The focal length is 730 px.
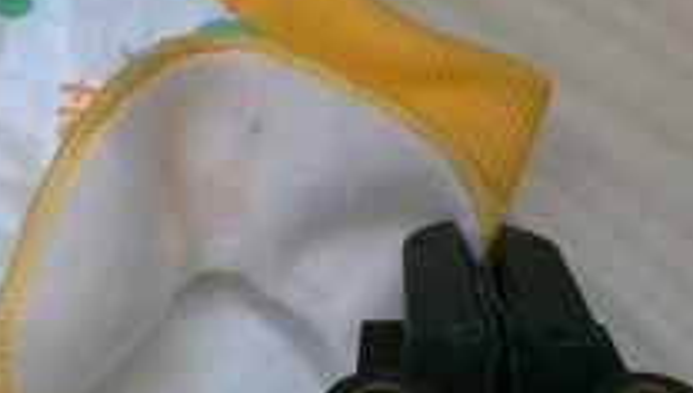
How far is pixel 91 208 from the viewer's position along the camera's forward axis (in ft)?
0.32

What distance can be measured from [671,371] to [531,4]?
0.265 feet

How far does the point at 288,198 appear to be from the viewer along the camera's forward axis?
0.317 ft

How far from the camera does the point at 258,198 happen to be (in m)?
0.10

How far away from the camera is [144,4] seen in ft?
0.42

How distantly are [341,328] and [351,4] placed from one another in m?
0.05

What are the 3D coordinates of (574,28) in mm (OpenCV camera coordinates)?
(48, -35, 151)

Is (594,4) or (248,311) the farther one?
(594,4)

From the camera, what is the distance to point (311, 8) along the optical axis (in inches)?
4.39

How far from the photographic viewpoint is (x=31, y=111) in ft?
0.41

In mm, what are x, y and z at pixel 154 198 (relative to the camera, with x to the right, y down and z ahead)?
(-25, 0, 100)

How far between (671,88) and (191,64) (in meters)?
0.10

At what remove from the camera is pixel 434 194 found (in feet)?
0.30

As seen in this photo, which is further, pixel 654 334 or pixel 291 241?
pixel 654 334

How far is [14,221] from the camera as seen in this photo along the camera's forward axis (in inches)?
4.55

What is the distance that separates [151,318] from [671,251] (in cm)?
9.1

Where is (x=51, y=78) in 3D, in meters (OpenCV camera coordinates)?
(-0.049, -0.020, 0.129)

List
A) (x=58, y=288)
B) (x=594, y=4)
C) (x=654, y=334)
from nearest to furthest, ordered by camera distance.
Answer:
1. (x=58, y=288)
2. (x=654, y=334)
3. (x=594, y=4)

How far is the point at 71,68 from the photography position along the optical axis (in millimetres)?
130

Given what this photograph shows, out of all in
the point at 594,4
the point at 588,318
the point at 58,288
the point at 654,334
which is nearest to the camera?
the point at 588,318

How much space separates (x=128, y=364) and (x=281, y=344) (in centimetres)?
3.2

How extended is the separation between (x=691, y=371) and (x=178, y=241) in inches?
3.48
